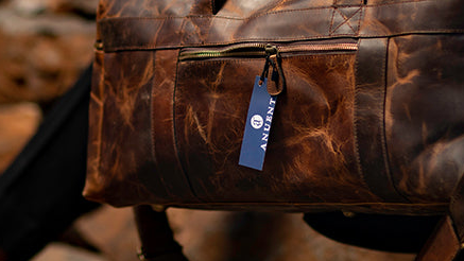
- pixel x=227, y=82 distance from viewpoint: 103 cm
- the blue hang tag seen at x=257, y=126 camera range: 100 cm
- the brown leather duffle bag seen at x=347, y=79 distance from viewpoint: 96 cm
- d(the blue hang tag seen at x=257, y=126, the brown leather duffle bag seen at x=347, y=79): 10 cm
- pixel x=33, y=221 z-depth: 136 cm
